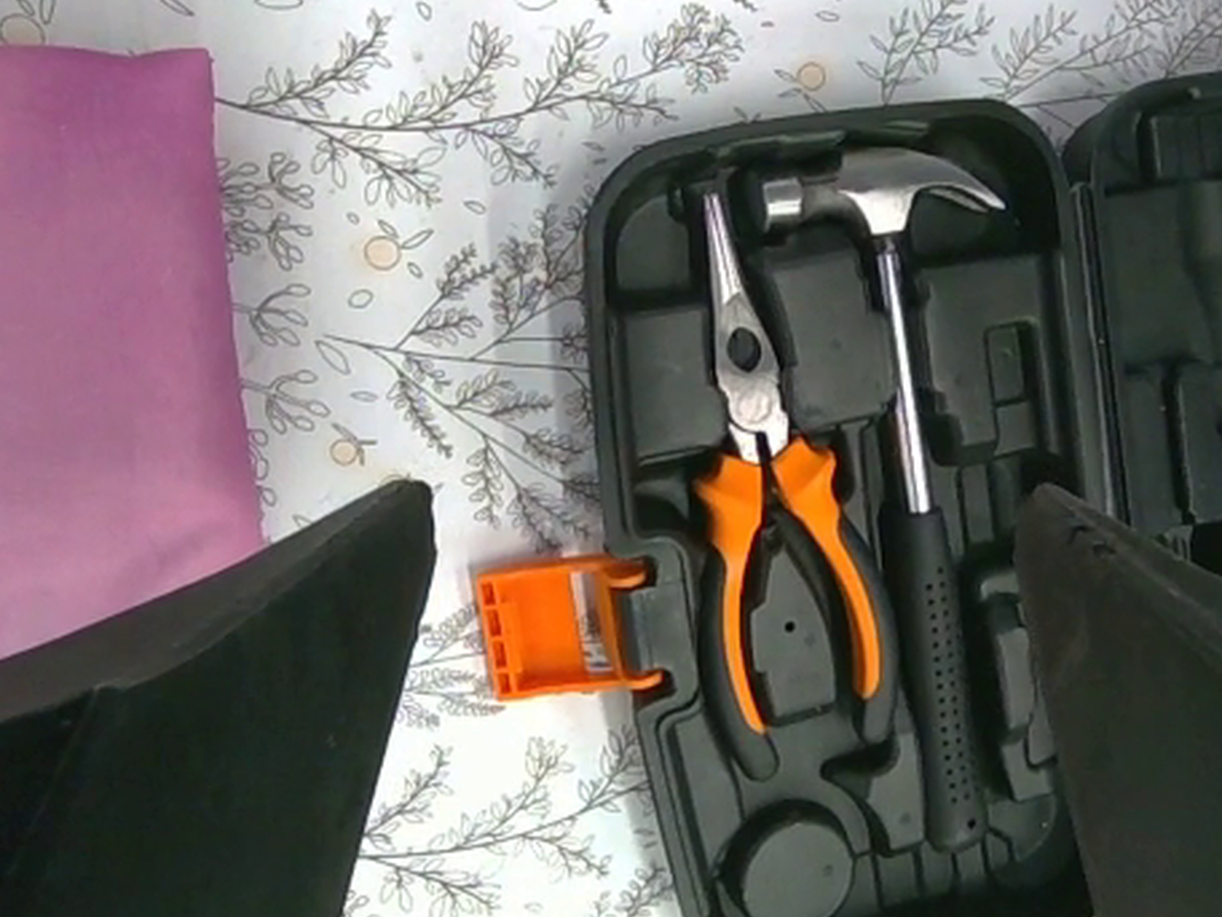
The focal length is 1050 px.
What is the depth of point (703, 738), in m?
0.284
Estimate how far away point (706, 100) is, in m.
0.304
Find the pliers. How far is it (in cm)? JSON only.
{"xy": [767, 454], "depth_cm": 28.8}
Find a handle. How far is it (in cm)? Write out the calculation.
Position in the image: (915, 540)
Opposite edges: (911, 513), (964, 846)
Size in the image = sqrt((964 - 911)^2 + (846 - 513)^2) = 337 px
Real size ≈ 10.3 cm
Distance from the camera = focal length * real size / size in the image = 1050 * 10.3 / 337 = 32.1 cm
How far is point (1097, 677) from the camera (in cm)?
11.6
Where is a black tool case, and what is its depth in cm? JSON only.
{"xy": [1212, 331], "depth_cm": 33.9}
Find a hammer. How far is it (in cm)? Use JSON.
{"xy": [874, 191], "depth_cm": 29.2}
